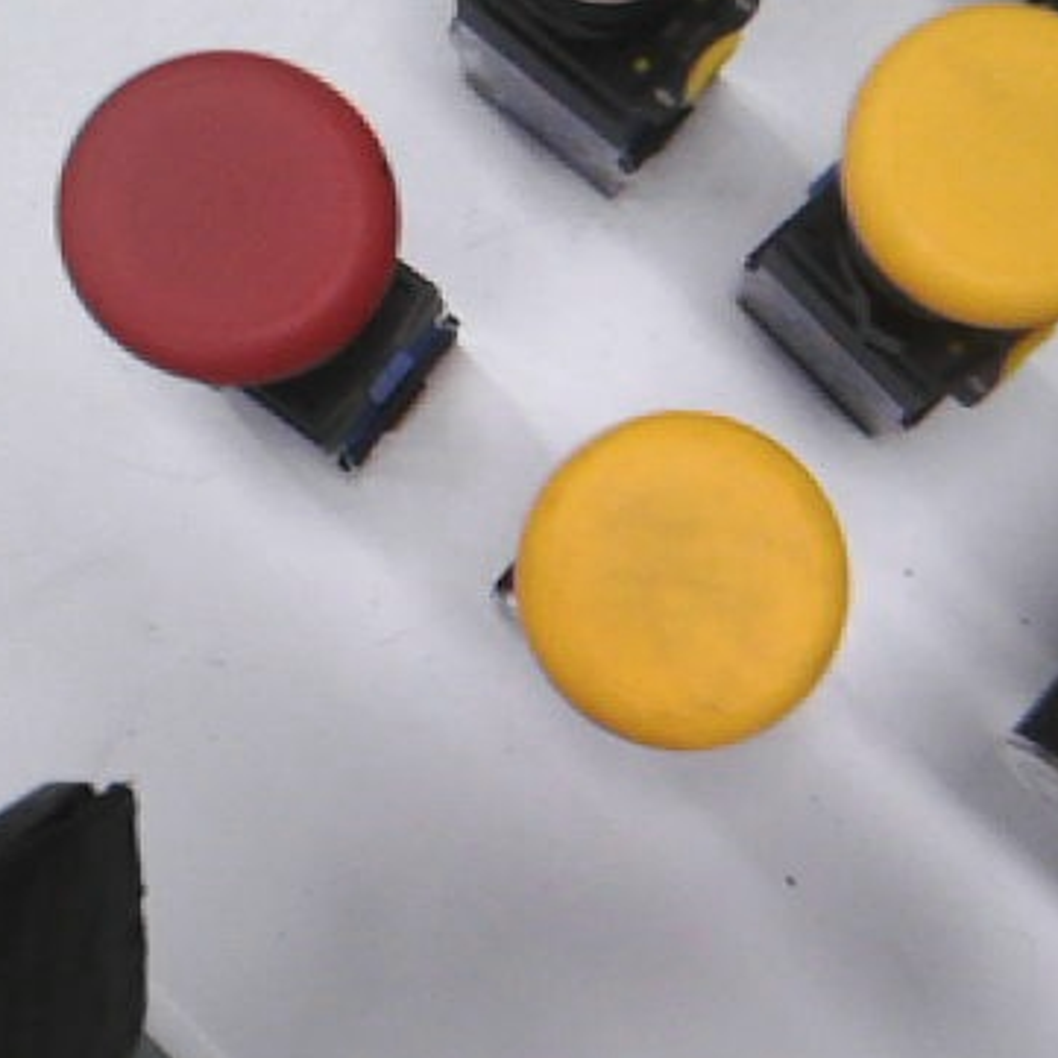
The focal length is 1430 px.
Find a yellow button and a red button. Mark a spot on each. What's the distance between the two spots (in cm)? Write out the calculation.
Yellow button: pixel (681, 567), depth: about 16.1 cm
Red button: pixel (224, 191), depth: about 16.2 cm
Offset across the image: about 6.6 cm
Depth offset = 16.2 - 16.1 = 0.1 cm
Straight-line distance = sqrt(offset across the image^2 + depth offset^2) = sqrt(6.6^2 + 0.1^2) = 6.6 cm
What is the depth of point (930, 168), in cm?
16.7
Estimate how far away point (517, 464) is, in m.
0.236
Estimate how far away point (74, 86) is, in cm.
23.9
